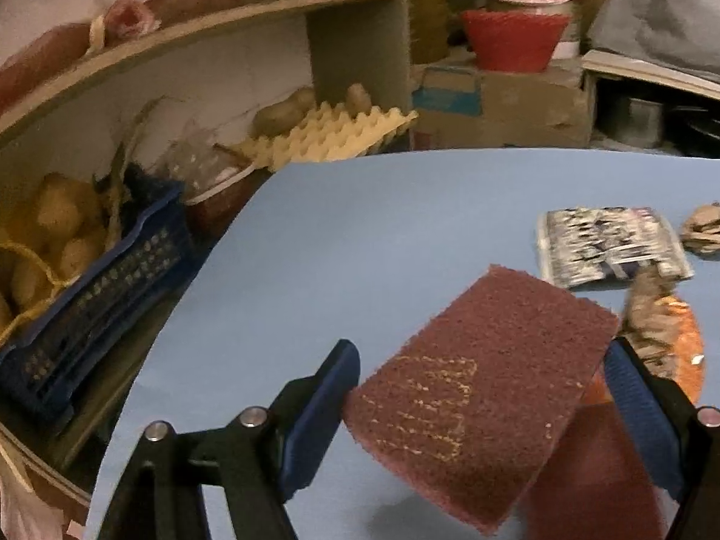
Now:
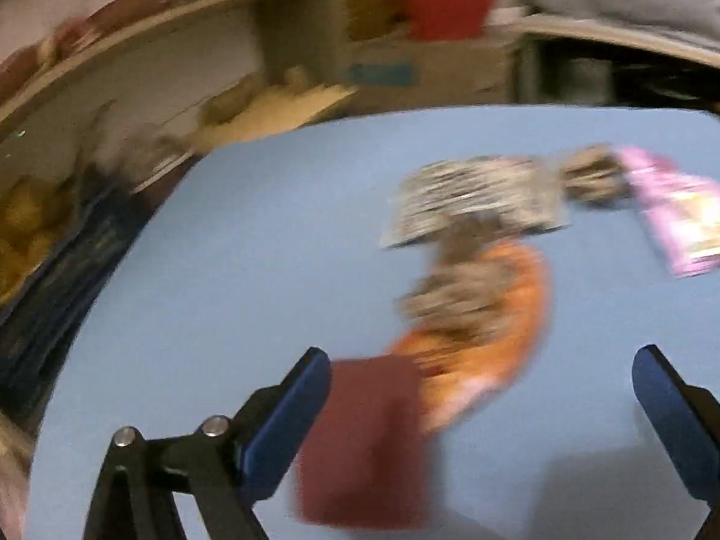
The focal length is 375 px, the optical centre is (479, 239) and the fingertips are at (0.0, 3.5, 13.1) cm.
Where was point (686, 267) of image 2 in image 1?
out of view
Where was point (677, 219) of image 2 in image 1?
out of view
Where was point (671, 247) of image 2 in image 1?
out of view
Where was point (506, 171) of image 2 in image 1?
[638, 223]
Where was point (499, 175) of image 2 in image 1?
[634, 226]
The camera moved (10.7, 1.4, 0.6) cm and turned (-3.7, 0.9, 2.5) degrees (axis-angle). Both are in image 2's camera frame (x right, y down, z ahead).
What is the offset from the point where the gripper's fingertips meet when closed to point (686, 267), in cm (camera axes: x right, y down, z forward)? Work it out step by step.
Same point in image 1: out of view, so can't triangulate
Depth ≈ 21.9 cm
Right of the camera ≈ 13.6 cm
Down from the camera ≈ 1.8 cm
From the fingertips = (right, down, depth) - fingertips = (13.6, 1.8, 21.9) - (0.0, 3.5, 13.1) = (13.6, -1.7, 8.8) cm
Would the fingertips close on that exact spot? no
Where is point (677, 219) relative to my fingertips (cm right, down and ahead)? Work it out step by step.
Same point in image 1: out of view, so can't triangulate
Depth ≈ 24.4 cm
Right of the camera ≈ 14.4 cm
Down from the camera ≈ -1.4 cm
From the fingertips = (right, down, depth) - fingertips = (14.4, -1.4, 24.4) - (0.0, 3.5, 13.1) = (14.4, -4.9, 11.3) cm
Would the fingertips close on that exact spot? no
